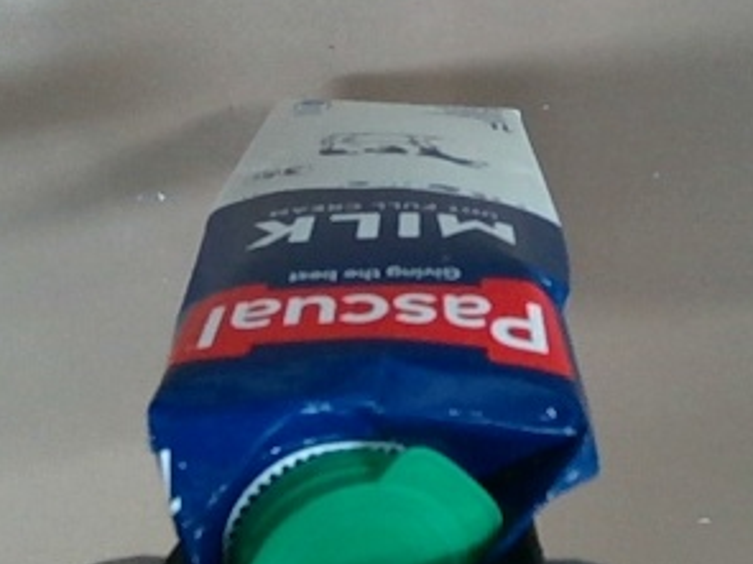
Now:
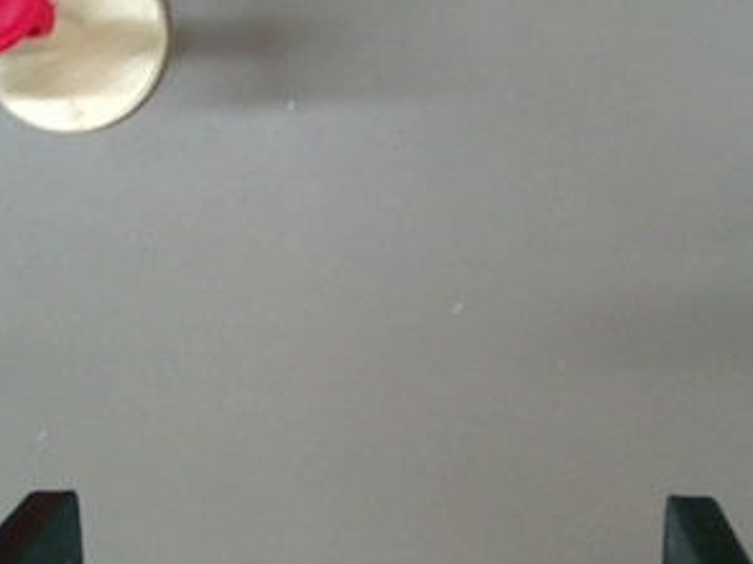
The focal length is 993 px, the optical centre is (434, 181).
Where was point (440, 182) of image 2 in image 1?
hidden
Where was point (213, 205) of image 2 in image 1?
[79, 379]
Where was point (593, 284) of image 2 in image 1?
[738, 383]
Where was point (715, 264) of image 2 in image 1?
out of view
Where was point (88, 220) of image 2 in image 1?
out of view
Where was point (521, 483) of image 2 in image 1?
out of view
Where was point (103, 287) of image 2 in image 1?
out of view
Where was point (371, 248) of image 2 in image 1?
hidden
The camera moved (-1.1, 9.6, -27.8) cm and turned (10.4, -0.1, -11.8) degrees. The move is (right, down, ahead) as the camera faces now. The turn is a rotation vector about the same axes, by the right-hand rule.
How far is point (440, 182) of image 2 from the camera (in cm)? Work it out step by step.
Same point in image 1: hidden, so can't triangulate
Estimated depth ~ 62.3 cm
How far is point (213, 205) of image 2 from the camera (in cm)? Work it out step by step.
Same point in image 1: (79, 379)
Lens distortion: small
Corrected for the turn = (79, 379) rotated by (-10.4, 0.1, 11.8) degrees = (10, 492)
Parallax in y = 492 - 205 = 287 px
Pixels from centre = 492 - 181 = 311 px
Depth = (focal length * move down - pixels from centre * move ahead) / parallax = (993 * 9.6 - 311 * (-27.8)) / 287 = (9532.8 - (-8645.8)) / 287 = 18178.6 / 287 = 63.3 cm
